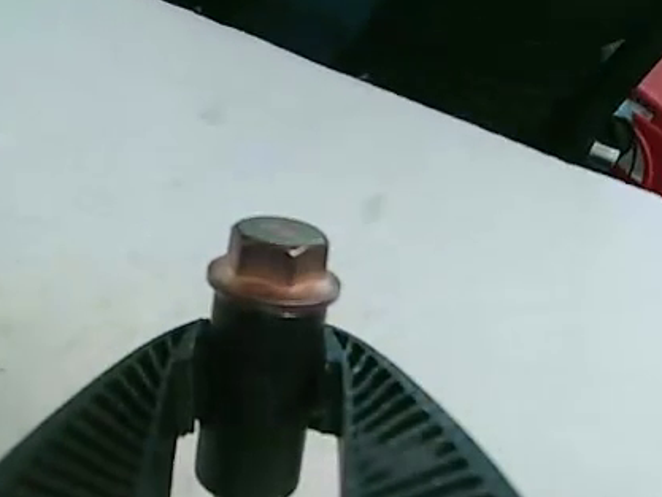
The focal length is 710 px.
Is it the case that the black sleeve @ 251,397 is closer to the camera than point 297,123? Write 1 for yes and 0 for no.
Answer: 1
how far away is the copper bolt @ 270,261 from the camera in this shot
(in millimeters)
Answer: I'd say 119 millimeters.
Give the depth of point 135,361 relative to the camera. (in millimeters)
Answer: Estimated at 115 millimeters.
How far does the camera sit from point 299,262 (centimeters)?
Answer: 12.0 centimeters.
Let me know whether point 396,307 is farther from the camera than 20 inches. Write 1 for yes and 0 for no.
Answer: 0
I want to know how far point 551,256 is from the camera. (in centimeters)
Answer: It's 43.0 centimeters away.
